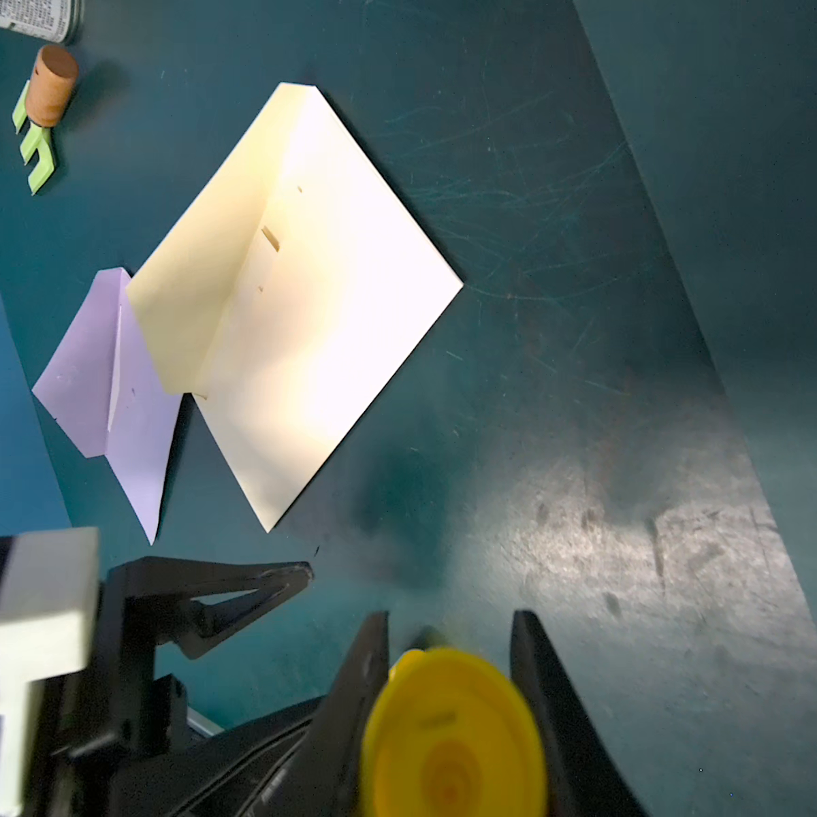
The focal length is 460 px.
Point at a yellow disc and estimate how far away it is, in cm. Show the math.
Location: (438, 699)
Edge pixels: (365, 732), (537, 732)
Apparent span = 537 - 365 = 172 px
Physical span ≈ 2.6 cm
Distance = focal length × physical span / apparent span = 460 × 2.6 / 172 = 7.0 cm
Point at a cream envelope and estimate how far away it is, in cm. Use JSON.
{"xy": [293, 287], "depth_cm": 24.0}
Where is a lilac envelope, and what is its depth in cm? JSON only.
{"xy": [102, 393], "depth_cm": 42.5}
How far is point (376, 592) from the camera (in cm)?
25.0
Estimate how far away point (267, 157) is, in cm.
21.9
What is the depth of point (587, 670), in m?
0.181
